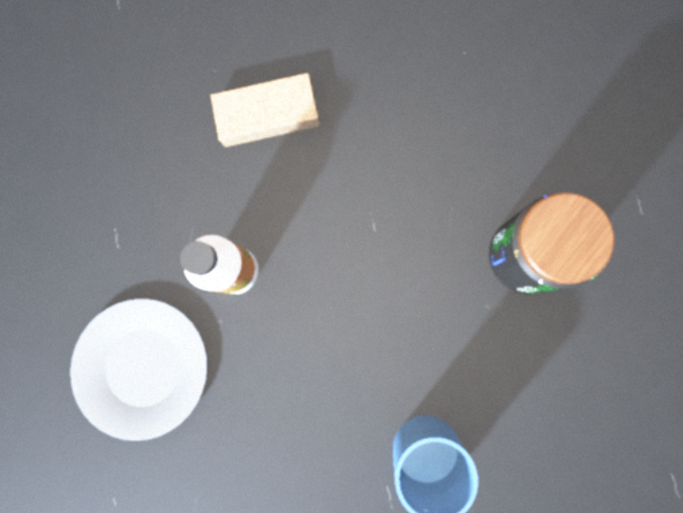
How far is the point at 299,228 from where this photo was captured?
619mm

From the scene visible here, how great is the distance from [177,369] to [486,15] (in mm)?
528

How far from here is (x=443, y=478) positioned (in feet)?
1.875

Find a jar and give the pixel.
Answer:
(553, 244)

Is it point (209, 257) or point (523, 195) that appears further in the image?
point (523, 195)

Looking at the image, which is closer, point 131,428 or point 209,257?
point 209,257

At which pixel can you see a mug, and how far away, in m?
(431, 474), 0.576 m

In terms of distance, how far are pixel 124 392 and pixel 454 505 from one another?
0.361 metres

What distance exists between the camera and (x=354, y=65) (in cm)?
63.6

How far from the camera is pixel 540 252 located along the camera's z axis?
461mm

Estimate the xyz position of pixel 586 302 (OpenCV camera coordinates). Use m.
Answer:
(0.261, 0.049, 0.587)

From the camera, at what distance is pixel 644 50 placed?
2.009 ft

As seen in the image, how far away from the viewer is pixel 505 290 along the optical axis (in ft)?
1.952

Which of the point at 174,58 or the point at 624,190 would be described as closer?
the point at 624,190

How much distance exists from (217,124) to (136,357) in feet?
0.882

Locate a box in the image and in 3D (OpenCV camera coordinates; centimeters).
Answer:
(264, 109), at (-8.4, -16.2, 61.1)

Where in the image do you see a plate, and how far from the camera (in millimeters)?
(138, 369), 611 millimeters

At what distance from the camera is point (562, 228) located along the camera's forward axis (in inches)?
18.20

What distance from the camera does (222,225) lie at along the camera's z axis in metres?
0.626

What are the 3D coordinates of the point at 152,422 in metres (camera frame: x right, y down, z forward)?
(-0.198, 0.174, 0.596)

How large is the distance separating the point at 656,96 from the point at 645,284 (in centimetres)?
21.1
